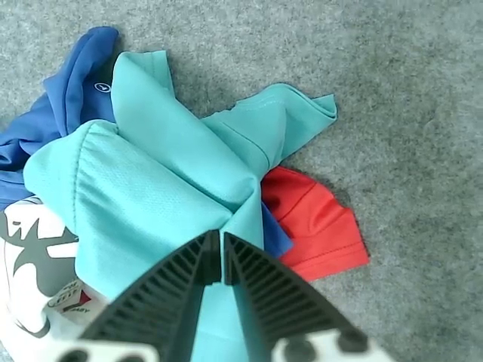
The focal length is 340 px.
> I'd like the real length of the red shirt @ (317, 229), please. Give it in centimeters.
about 8.2 cm
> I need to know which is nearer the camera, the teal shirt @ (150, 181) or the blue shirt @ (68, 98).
the teal shirt
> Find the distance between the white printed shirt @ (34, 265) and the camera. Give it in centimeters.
about 18.2 cm
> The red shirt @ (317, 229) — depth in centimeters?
about 25.0 cm
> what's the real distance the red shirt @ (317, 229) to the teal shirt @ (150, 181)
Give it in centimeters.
about 13.4 cm
